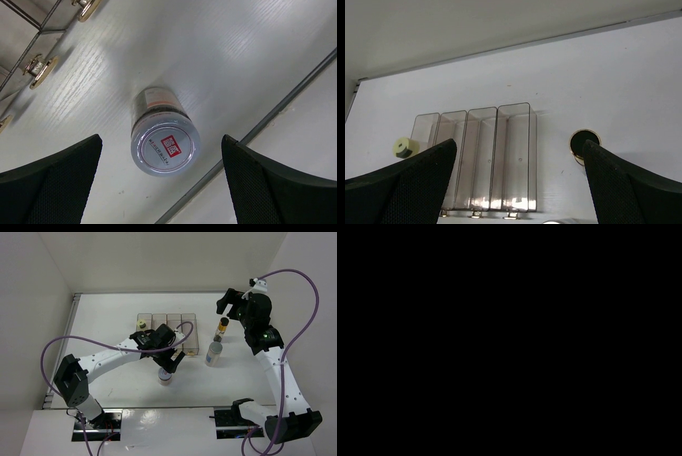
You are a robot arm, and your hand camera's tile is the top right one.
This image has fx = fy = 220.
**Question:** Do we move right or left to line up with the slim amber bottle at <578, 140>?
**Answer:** right

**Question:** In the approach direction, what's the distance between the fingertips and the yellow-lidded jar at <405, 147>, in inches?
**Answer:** about 6.7 in

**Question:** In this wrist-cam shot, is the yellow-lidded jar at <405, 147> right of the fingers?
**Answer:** no

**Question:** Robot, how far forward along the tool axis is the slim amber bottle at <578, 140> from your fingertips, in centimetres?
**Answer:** about 8.8 cm

